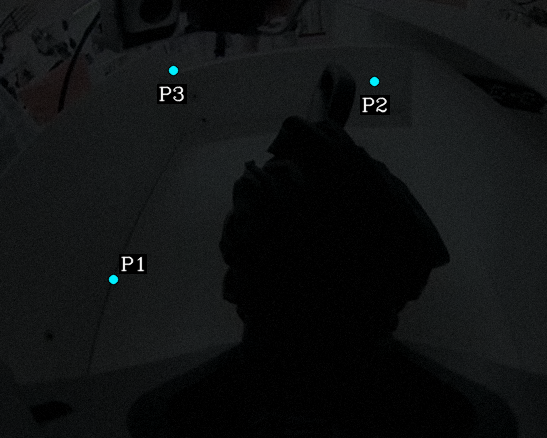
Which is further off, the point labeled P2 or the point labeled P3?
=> the point labeled P3
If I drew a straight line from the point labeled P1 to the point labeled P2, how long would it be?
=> ~0.344 metres
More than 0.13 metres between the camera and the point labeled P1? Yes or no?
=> yes
